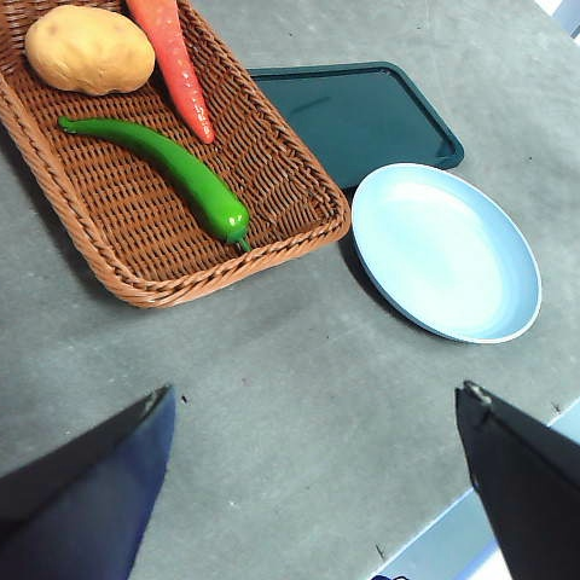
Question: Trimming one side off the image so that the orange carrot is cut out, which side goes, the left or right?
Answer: Left

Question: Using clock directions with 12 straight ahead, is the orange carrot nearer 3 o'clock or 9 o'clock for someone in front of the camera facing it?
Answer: 3 o'clock

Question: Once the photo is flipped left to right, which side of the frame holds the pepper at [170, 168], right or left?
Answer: Right

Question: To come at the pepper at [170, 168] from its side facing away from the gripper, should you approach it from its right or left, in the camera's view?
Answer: Left

